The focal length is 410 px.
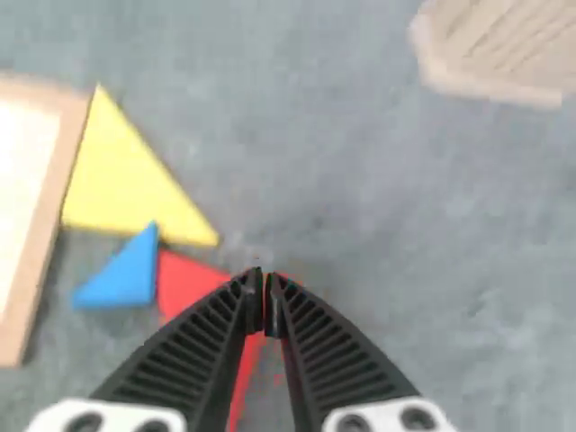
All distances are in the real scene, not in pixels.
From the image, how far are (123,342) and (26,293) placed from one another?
42 millimetres

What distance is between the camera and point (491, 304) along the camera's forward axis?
9.08 inches

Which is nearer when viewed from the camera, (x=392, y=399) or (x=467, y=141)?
(x=392, y=399)

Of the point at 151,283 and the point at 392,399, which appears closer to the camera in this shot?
the point at 392,399

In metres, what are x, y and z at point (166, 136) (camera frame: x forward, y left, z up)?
(0.210, 0.060, 0.039)

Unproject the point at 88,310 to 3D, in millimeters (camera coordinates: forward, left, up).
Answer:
(171, 81, -41)

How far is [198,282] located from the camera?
177 mm

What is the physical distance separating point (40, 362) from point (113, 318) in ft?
0.099

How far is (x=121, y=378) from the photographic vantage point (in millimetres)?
81

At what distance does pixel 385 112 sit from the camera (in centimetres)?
25.6

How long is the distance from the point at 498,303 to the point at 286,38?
0.200 meters

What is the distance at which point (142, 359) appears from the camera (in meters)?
0.086

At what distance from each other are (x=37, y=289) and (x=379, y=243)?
0.545ft

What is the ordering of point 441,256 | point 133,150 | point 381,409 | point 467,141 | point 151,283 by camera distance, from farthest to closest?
point 467,141
point 441,256
point 133,150
point 151,283
point 381,409

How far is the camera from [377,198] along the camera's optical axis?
23.7cm

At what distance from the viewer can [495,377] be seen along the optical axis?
216 millimetres

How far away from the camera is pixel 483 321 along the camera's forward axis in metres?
0.226

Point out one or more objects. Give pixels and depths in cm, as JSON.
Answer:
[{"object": "red triangle", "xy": [190, 286], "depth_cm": 17.6}, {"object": "yellow triangle", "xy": [127, 184], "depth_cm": 18.4}, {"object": "small light blue triangle", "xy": [121, 271], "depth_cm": 16.5}]
